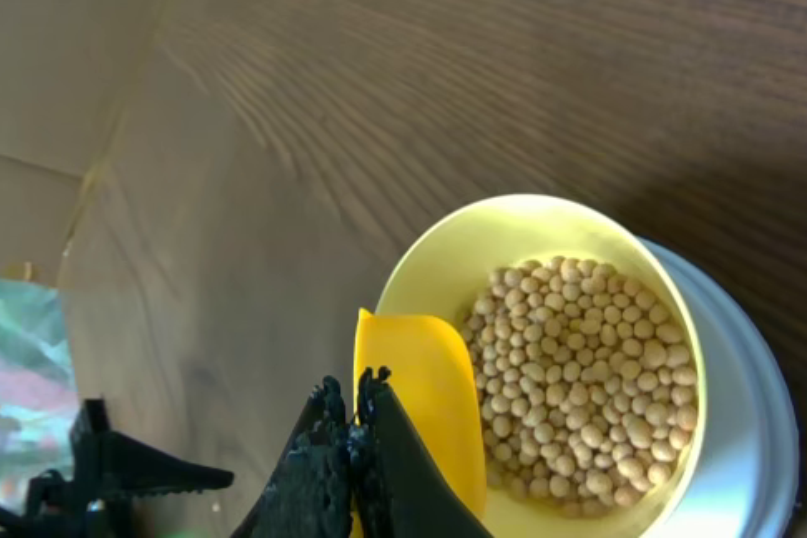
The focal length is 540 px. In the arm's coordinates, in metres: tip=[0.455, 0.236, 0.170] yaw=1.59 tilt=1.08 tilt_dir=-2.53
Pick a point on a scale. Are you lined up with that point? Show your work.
Scale: pixel (736, 503)
Going straight down, the gripper lands at: (620, 447)
Gap right in the image ≈ 0.027 m
Gap up in the image ≈ -0.017 m
Image right, in the arm's axes = (cos(yaw), sin(yaw)) = (cos(1.59), sin(1.59)) = (-0.019, 1.000)
Image up, in the arm's axes = (-sin(yaw), cos(yaw)) = (-1.000, -0.019)
Move = gap right × image right + gap up × image up = 0.027 × (-0.019, 1.000) + (-0.017) × (-1.000, -0.019) = (0.016, 0.027) m
Goal = tip + move = (0.455, 0.236) + (0.016, 0.027) = (0.471, 0.263) m
Distance to move = √(0.016² + 0.027²) = 0.031 m
Lined up (within 0.02 m)? 0.031 ≥ 0.02, so no
